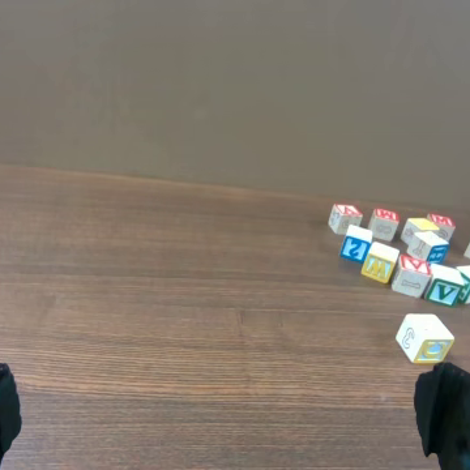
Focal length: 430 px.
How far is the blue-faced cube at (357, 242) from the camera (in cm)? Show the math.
Actual size ≈ 4.0 cm
Edge pixels: (351, 260), (362, 228)
Size in the image = √((362 - 351)² + (260 - 228)²) = 34 px
Distance = focal length × actual size / size in the image = 430 × 4.0 / 34 = 50.6 cm
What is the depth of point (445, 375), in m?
0.09
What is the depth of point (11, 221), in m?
0.47
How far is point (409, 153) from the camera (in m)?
0.63
